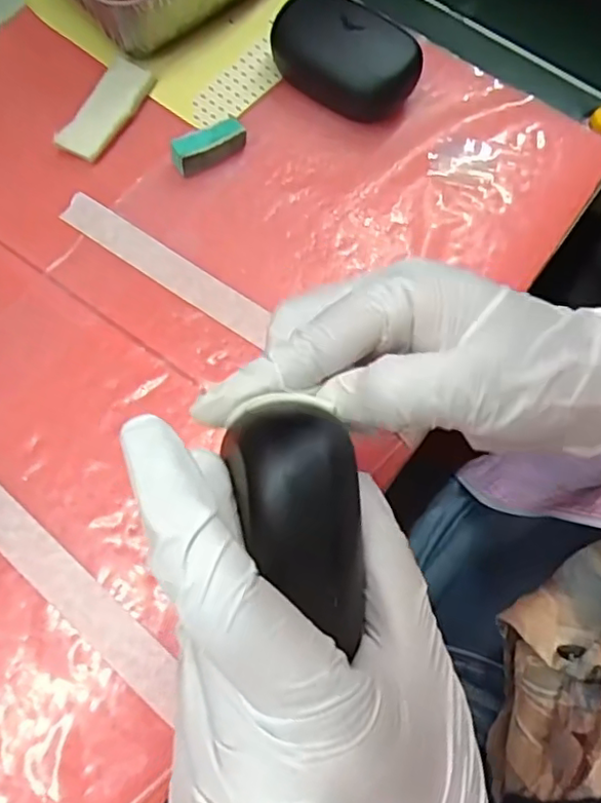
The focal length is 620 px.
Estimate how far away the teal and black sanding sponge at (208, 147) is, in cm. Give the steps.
Edge pixels: (172, 161), (246, 130)
True size ≈ 4.3 cm
Size in the image = sqrt((246 - 172)^2 + (161 - 130)^2) = 80 px
Depth = focal length * true size / size in the image = 620 * 4.3 / 80 = 33.3 cm
